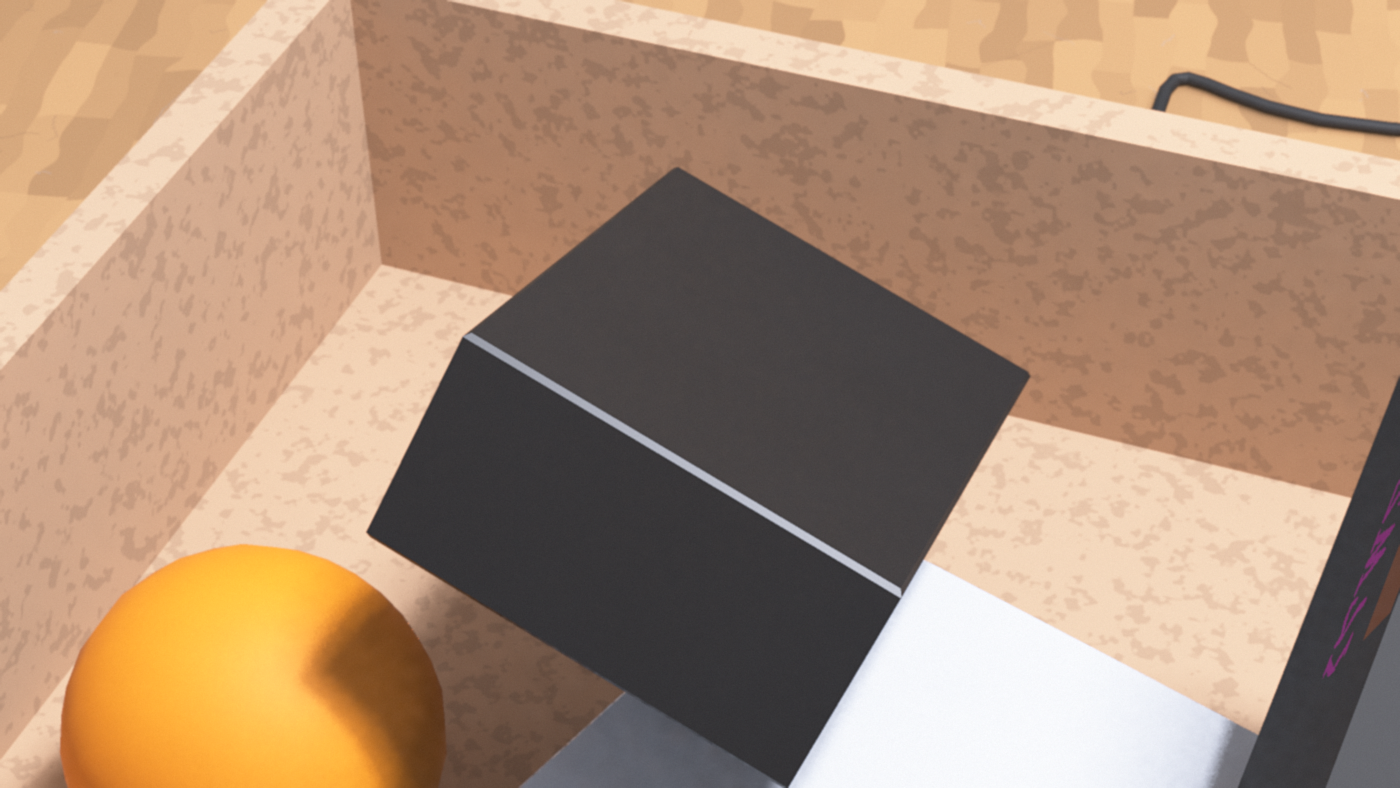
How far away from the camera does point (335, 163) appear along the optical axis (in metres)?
0.579

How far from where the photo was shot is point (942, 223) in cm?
54.7

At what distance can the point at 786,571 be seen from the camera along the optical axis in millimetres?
398

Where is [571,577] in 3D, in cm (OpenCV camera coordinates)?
(-1.8, 2.6, 40.8)

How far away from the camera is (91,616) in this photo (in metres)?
0.527

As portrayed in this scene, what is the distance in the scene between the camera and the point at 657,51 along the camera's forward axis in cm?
54.7

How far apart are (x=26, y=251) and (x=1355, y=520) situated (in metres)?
0.328

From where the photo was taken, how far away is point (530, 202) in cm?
58.4

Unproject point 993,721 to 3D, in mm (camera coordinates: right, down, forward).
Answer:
(47, 52, 456)

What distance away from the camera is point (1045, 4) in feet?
2.259

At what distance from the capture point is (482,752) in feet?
1.661

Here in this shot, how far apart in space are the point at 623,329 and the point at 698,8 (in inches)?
10.92

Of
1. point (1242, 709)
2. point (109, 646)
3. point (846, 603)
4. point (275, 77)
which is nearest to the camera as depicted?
point (846, 603)

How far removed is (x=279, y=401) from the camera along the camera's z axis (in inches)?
22.80

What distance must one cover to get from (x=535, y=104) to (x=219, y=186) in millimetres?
68

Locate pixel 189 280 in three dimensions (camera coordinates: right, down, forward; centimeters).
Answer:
(-9.5, -2.1, 53.2)

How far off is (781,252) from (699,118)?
0.078m

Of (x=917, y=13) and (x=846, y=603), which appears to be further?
(x=917, y=13)

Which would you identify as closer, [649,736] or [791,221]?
[649,736]

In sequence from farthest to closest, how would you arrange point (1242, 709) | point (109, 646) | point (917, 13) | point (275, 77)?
point (917, 13) → point (275, 77) → point (1242, 709) → point (109, 646)

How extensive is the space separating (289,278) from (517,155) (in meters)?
0.052

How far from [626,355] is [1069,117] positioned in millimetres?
140
